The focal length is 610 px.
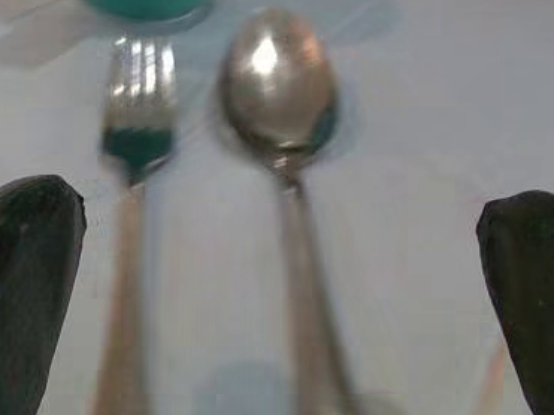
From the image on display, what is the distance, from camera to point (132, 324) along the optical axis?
0.135m

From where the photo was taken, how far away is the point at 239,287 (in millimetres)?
148

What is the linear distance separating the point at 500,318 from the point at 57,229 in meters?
0.071

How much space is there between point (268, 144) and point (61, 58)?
9.2 centimetres

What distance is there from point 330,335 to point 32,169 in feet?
0.316

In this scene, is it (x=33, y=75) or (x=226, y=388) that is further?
(x=33, y=75)

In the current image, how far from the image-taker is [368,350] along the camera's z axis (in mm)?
140

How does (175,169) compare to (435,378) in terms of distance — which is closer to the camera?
(435,378)

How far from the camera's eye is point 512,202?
0.327 ft

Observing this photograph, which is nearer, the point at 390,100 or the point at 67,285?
the point at 67,285

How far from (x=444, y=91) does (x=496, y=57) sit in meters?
0.043

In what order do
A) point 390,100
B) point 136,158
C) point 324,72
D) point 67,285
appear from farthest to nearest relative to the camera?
point 390,100 > point 324,72 > point 136,158 > point 67,285

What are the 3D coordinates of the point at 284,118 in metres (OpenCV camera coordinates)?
(0.002, -0.027, 0.182)

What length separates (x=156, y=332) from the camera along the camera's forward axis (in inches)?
5.32

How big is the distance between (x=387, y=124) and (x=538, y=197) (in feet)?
0.374

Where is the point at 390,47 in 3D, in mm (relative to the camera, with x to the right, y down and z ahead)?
(47, -66, 252)

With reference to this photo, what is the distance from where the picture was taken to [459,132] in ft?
0.690

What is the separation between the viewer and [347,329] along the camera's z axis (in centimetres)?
14.3

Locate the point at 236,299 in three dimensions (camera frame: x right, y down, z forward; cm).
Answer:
(-1.0, 2.2, 14.5)

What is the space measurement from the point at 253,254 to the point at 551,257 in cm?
8.3

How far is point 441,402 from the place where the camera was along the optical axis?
133 millimetres

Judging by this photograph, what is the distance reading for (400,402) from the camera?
0.432ft

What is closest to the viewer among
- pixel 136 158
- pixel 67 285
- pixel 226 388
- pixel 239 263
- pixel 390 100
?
pixel 67 285
